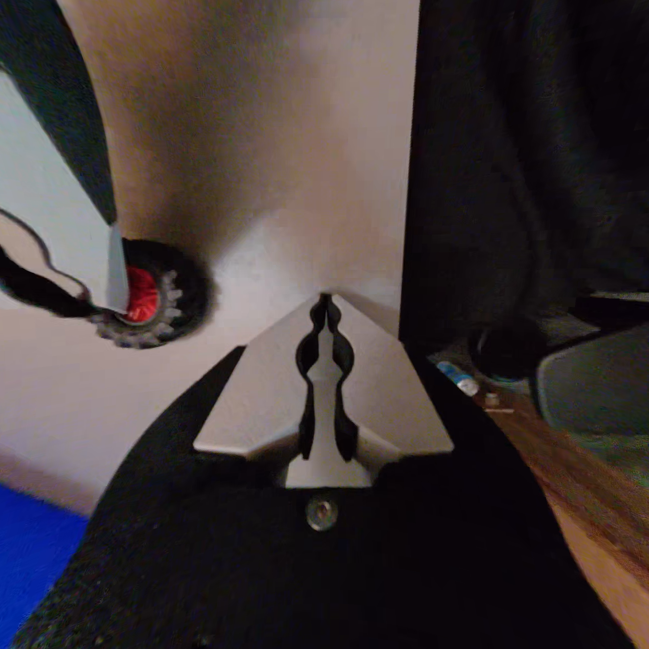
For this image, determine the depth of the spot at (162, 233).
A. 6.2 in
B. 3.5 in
A

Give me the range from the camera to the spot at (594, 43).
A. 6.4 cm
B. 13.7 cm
B

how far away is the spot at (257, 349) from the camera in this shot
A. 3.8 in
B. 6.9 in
A

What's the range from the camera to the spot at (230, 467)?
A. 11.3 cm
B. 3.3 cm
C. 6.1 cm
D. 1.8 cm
C

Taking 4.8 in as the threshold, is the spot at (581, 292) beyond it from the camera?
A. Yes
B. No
A

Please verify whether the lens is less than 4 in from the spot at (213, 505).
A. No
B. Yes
B

